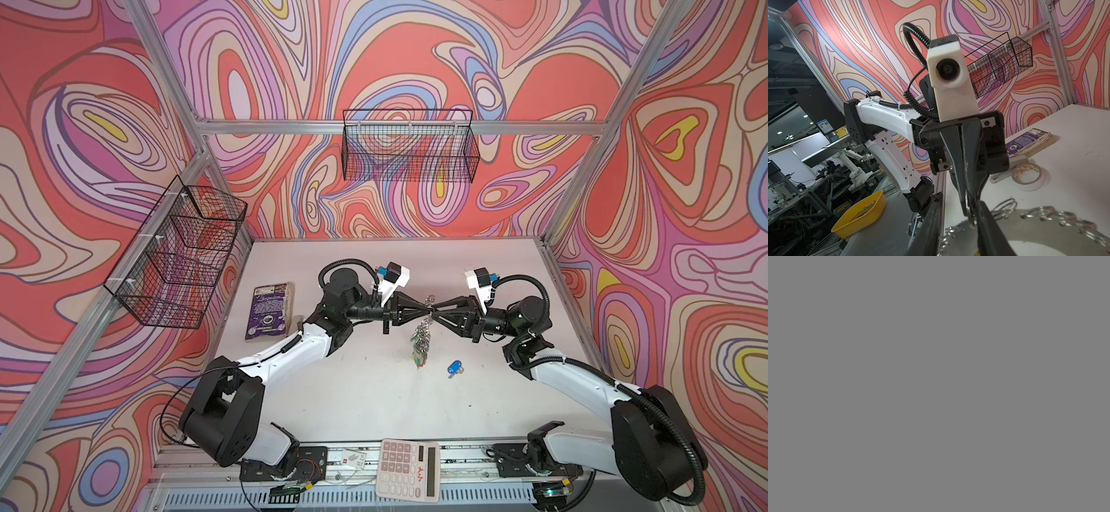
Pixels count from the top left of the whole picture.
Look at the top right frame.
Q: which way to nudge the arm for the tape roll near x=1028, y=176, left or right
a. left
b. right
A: b
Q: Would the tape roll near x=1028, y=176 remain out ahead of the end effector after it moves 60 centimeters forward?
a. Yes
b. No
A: b
